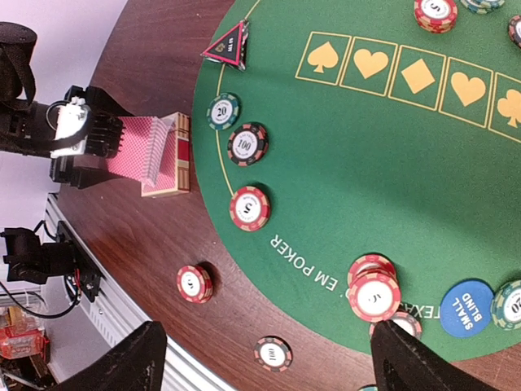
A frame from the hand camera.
> Determine the axial distance between the fingertips and the blue button near x=466, y=317.
[A] 4.7 cm [B] 1.0 cm [C] 2.8 cm [D] 1.7 cm
[A]
> Say the move that gets the fingers lined up with the blue button near x=466, y=317.
[A] 15.7 cm to the right / 6.7 cm up [B] 15.7 cm to the right / 6.7 cm down [C] 15.7 cm to the left / 6.7 cm up [D] 15.7 cm to the left / 6.7 cm down
[B]
